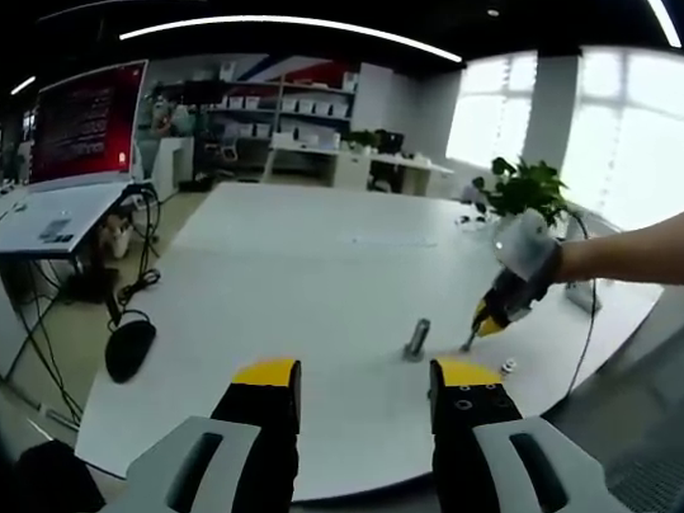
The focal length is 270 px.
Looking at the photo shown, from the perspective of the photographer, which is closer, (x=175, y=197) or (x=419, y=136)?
(x=175, y=197)

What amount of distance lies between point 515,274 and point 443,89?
5.20m

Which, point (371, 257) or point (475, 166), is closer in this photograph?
point (371, 257)

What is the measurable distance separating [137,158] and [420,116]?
16.878 ft

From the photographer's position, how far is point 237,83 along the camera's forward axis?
4.40 m

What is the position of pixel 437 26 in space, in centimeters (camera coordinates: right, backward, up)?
(142.8, -285.9, 360.1)

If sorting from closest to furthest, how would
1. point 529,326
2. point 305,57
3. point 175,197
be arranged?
point 529,326 → point 175,197 → point 305,57

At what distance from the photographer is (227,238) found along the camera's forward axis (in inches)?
25.71

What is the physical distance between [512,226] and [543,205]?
0.82m

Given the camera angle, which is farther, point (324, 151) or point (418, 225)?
point (324, 151)

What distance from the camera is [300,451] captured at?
0.762 ft

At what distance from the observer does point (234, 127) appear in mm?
4705

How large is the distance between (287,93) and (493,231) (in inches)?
203.12

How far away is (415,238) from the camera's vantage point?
82.1 centimetres

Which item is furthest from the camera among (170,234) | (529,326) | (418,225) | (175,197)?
(175,197)

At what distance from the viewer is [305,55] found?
4.45 meters

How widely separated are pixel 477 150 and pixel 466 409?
4159mm

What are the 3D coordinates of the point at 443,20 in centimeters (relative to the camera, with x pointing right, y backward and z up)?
(144.8, -263.4, 349.7)

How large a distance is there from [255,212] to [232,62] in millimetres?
5565

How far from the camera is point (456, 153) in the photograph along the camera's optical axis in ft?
12.72

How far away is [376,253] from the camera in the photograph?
688 mm

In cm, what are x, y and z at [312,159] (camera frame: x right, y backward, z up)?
(-59.9, -510.4, 192.2)

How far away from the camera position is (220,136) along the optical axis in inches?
171.22
